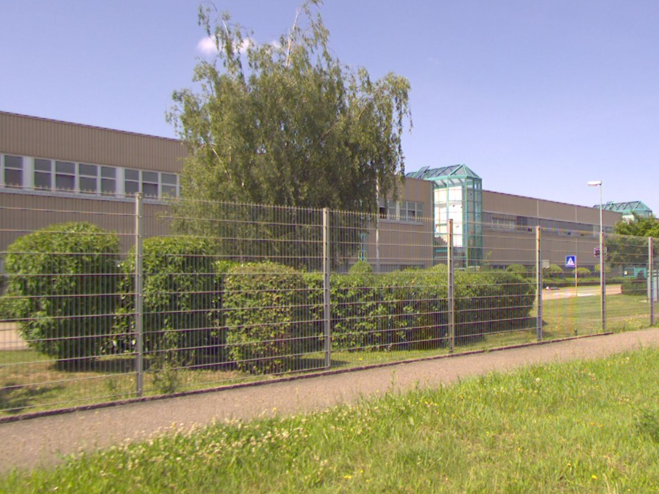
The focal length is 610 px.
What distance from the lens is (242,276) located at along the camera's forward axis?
9.31m

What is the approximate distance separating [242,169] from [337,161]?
305 centimetres

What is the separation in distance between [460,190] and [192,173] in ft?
141

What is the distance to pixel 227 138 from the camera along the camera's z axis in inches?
764

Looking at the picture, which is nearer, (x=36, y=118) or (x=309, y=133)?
(x=309, y=133)

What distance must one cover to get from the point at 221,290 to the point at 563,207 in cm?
7183

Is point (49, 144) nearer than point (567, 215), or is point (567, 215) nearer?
point (49, 144)

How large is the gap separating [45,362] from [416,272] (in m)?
7.59

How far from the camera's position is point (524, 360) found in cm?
860

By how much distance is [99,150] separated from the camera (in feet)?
118

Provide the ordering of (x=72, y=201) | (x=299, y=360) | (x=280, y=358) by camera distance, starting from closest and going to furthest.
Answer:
1. (x=280, y=358)
2. (x=299, y=360)
3. (x=72, y=201)

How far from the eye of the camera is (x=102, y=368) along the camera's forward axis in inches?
338

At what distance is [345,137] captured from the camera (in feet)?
63.6

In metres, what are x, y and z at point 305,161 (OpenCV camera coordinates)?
(-0.87, -2.99, 22.19)

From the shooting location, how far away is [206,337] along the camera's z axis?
36.2ft

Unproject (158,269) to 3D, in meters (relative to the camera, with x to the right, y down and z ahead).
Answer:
(-2.41, 0.31, 8.69)

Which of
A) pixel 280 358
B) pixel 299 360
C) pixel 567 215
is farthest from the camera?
pixel 567 215

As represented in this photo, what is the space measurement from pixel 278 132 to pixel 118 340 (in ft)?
41.5

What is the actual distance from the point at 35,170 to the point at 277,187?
21.2 m

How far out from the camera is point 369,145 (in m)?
20.0

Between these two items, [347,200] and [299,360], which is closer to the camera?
[299,360]

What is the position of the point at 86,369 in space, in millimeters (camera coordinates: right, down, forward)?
(-3321, 1623, 8447)

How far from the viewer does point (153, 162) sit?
38.2 meters
